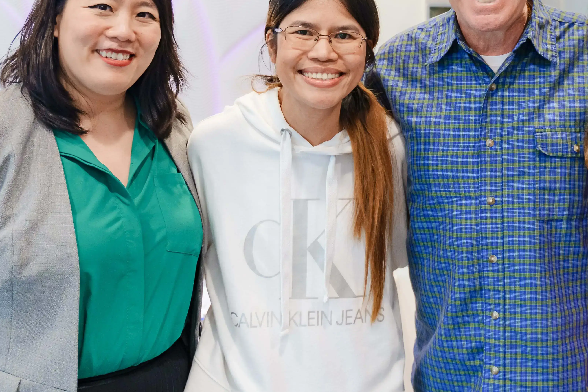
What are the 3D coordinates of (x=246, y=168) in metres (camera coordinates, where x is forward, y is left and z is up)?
(1.55, 0.09, 0.06)

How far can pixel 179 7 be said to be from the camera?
2.95 m

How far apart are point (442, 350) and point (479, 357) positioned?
85 mm

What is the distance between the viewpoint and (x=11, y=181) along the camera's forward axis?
4.55 feet

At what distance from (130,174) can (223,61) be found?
5.11ft

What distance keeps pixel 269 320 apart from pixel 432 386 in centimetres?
42

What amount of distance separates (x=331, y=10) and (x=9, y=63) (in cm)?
64

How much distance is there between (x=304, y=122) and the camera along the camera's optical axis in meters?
1.52

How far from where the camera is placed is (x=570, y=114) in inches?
61.5

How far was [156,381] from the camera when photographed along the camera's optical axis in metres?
1.52

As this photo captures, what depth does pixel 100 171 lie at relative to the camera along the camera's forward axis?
1464 millimetres

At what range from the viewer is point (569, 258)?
1560 millimetres

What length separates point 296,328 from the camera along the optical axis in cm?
150

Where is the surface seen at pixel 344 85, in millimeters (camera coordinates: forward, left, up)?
(1446, -98, 213)

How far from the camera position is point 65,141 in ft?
4.78

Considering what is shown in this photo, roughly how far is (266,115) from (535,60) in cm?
60

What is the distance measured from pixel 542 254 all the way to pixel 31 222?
3.23 feet

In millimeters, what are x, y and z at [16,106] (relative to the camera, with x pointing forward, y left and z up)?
(1440, 510, 167)
